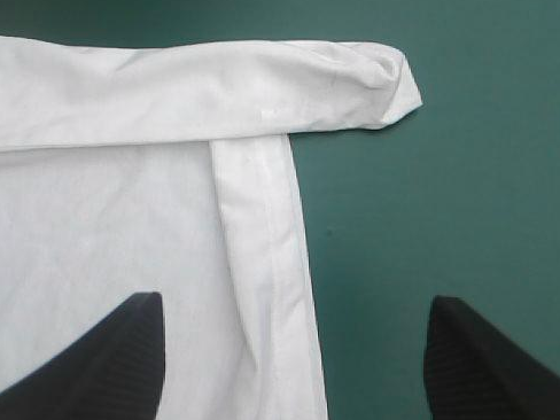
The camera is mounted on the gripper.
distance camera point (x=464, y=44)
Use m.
0.362 m
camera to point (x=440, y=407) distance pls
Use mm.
113 mm
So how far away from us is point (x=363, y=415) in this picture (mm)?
342 mm
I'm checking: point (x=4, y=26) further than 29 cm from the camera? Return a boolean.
True
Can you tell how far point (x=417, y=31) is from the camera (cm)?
36.5 cm
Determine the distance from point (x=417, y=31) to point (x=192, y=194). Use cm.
18.0 cm
